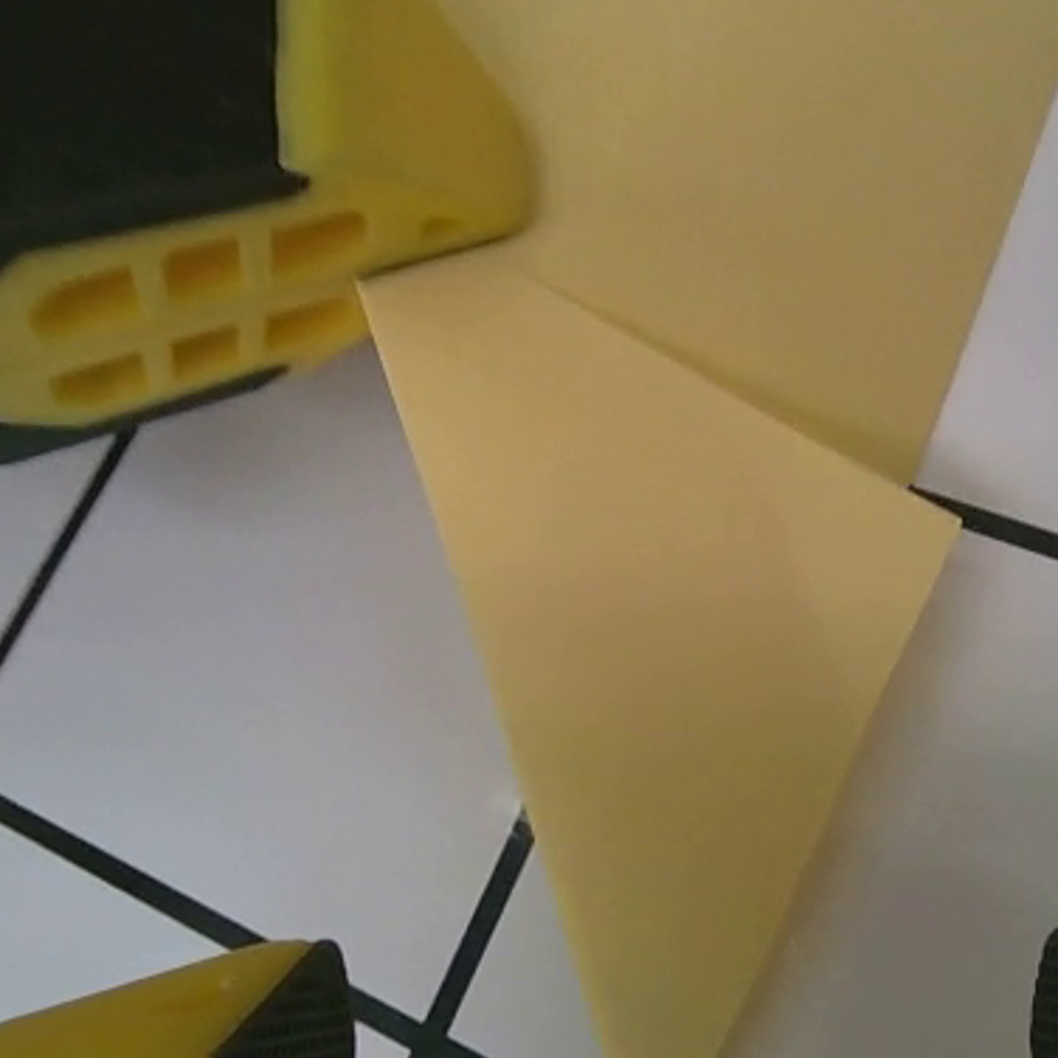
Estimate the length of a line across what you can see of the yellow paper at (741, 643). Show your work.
Actual size ≈ 5.7 cm
Opposite edges: (505, 718), (932, 583)
Size in pixels = sqrt((932 - 505)^2 + (718 - 583)^2) = 448 px
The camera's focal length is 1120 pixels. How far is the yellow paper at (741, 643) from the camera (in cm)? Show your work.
Depth = focal length * actual size / size in pixels = 1120 * 5.7 / 448 = 14.2 cm
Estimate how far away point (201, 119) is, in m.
0.096
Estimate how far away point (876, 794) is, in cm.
15.6
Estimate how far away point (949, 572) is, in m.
0.163
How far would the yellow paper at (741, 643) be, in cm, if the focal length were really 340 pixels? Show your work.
Depth = focal length * actual size / size in pixels = 340 * 5.7 / 448 = 4.3 cm
